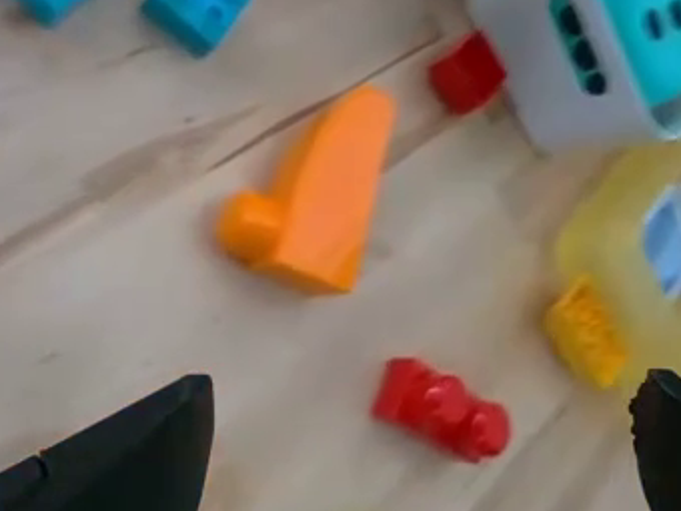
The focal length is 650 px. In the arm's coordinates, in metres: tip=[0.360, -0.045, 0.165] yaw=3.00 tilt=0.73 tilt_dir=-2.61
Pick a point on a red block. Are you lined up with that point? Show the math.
Red block: at (425, 401)
Spot straight below the gripper: (131, 362)
Gap right in the picture ≈ 0.125 m
Gap up in the picture ≈ -0.020 m
Picture right, in the arm's axes = (cos(yaw), sin(yaw)) = (cos(3.00), sin(3.00)) = (-0.990, 0.141)
Picture up, in the arm's axes = (-sin(yaw), cos(yaw)) = (-0.141, -0.990)
Move = gap right × picture right + gap up × picture up = 0.125 × (-0.990, 0.141) + (-0.020) × (-0.141, -0.990) = (-0.121, 0.037) m
Goal = tip + move = (0.360, -0.045) + (-0.121, 0.037) = (0.239, -0.008) m
Length of the move = √((-0.121)² + 0.037²) = 0.127 m
Lined up (within 0.02 m)? 0.127 ≥ 0.02, so no
